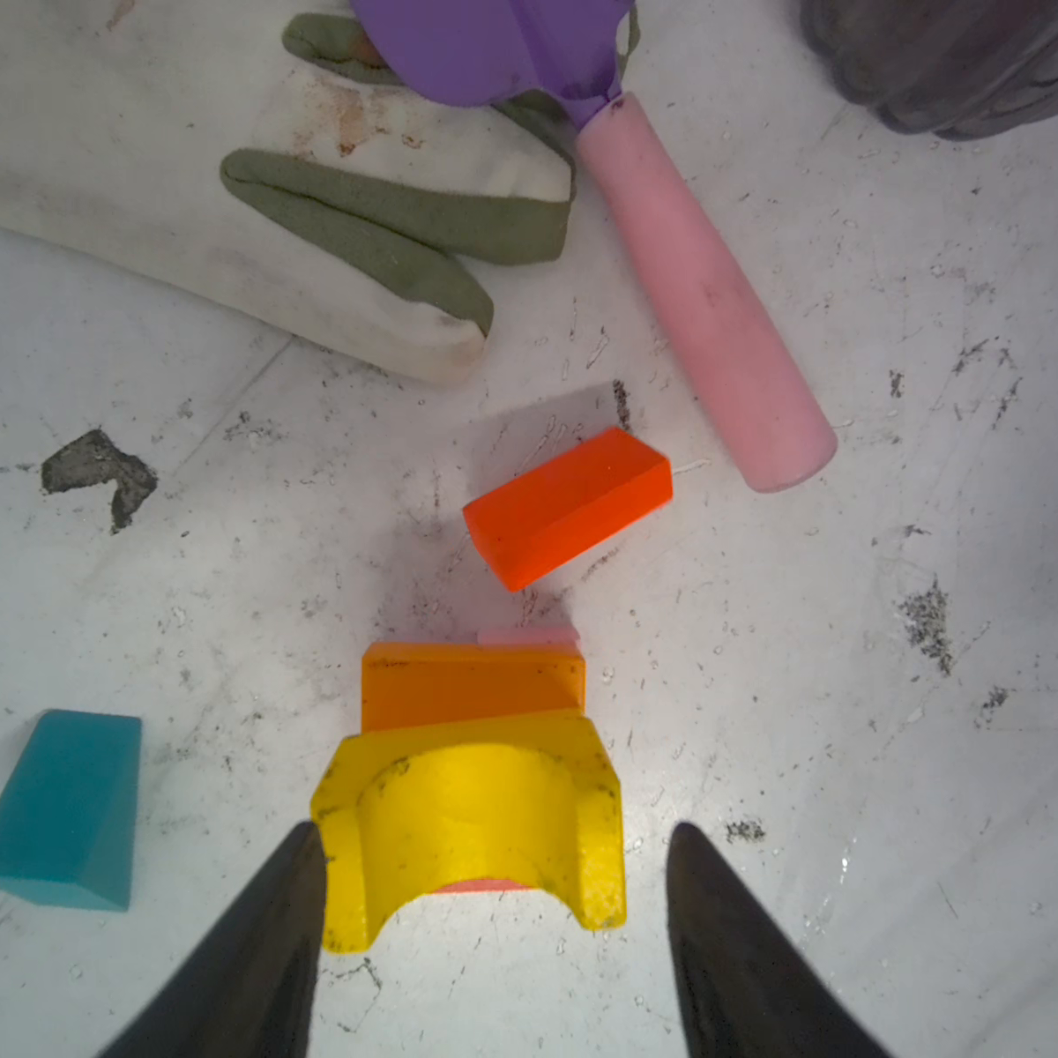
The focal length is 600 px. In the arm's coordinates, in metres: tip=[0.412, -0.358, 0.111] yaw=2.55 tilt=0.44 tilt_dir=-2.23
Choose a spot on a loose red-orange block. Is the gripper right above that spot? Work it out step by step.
Loose red-orange block: at (567, 508)
Spot straight below the gripper: (492, 778)
Offset right in the picture ≈ 0.019 m
Offset up in the picture ≈ 0.052 m
Picture right, in the arm's axes = (cos(yaw), sin(yaw)) = (cos(2.55), sin(2.55)) = (-0.830, 0.558)
Picture up, in the arm's axes = (-sin(yaw), cos(yaw)) = (-0.558, -0.830)
Move = offset right * picture right + offset up * picture up = 0.019 * (-0.830, 0.558) + 0.052 * (-0.558, -0.830) = (-0.045, -0.033) m
Target = tip + move = (0.412, -0.358) + (-0.045, -0.033) = (0.367, -0.391) m
Length of the move = sqrt((-0.045)^2 + (-0.033)^2) = 0.056 m
Lined up (within 0.02 m)? 0.056 >= 0.02, so no
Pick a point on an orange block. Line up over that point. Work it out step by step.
Orange block: at (467, 681)
Spot straight below the gripper: (492, 778)
Offset right in the picture ≈ -0.006 m
Offset up in the picture ≈ 0.011 m
Picture right, in the arm's axes = (cos(yaw), sin(yaw)) = (cos(2.55), sin(2.55)) = (-0.830, 0.558)
Picture up, in the arm's axes = (-sin(yaw), cos(yaw)) = (-0.558, -0.830)
Move = offset right * picture right + offset up * picture up = -0.006 * (-0.830, 0.558) + 0.011 * (-0.558, -0.830) = (-0.001, -0.012) m
Target = tip + move = (0.412, -0.358) + (-0.001, -0.012) = (0.411, -0.370) m
Length of the move = sqrt((-0.001)^2 + (-0.012)^2) = 0.012 m
Already lined up (within 0.02 m)? 0.012 < 0.02, so yes
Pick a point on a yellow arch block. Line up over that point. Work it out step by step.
Yellow arch block: at (467, 805)
Spot straight below the gripper: (492, 778)
Offset right in the picture ≈ -0.006 m
Offset up in the picture ≈ -0.005 m
Picture right, in the arm's axes = (cos(yaw), sin(yaw)) = (cos(2.55), sin(2.55)) = (-0.830, 0.558)
Picture up, in the arm's axes = (-sin(yaw), cos(yaw)) = (-0.558, -0.830)
Move = offset right * picture right + offset up * picture up = -0.006 * (-0.830, 0.558) + (-0.005) * (-0.558, -0.830) = (0.008, 0.001) m
Target = tip + move = (0.412, -0.358) + (0.008, 0.001) = (0.420, -0.357) m
Length of the move = sqrt(0.008^2 + 0.001^2) = 0.008 m
Already lined up (within 0.02 m)? 0.008 < 0.02, so yes
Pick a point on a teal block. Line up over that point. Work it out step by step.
Teal block: at (60, 812)
Spot straight below the gripper: (492, 778)
Offset right in the picture ≈ -0.118 m
Offset up in the picture ≈ -0.026 m
Picture right, in the arm's axes = (cos(yaw), sin(yaw)) = (cos(2.55), sin(2.55)) = (-0.830, 0.558)
Picture up, in the arm's axes = (-sin(yaw), cos(yaw)) = (-0.558, -0.830)
Move = offset right * picture right + offset up * picture up = -0.118 * (-0.830, 0.558) + (-0.026) * (-0.558, -0.830) = (0.112, -0.044) m
Target = tip + move = (0.412, -0.358) + (0.112, -0.044) = (0.524, -0.402) m
Length of the move = sqrt(0.112^2 + (-0.044)^2) = 0.120 m
Already lined up (within 0.02 m)? 0.120 >= 0.02, so no
